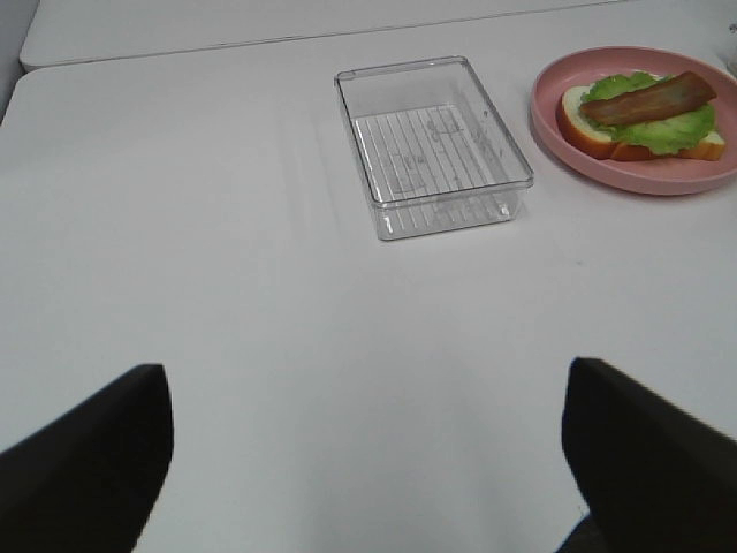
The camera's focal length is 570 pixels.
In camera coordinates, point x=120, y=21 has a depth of 72.2cm.
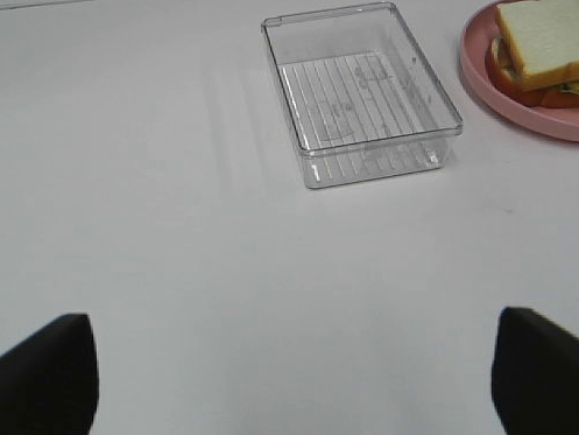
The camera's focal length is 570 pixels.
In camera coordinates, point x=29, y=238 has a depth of 44.8cm.
